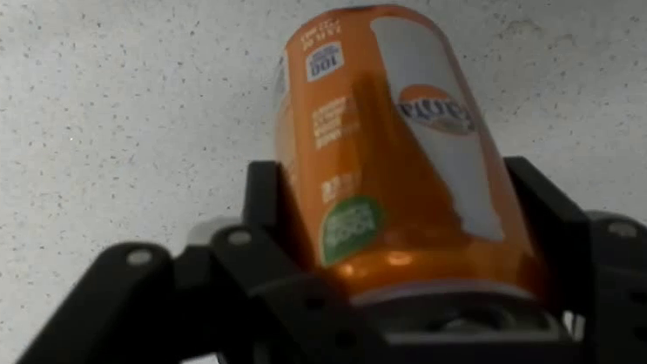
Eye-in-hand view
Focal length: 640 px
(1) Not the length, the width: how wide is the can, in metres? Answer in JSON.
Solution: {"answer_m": 0.049}
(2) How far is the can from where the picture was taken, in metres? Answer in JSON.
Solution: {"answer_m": 0.135}
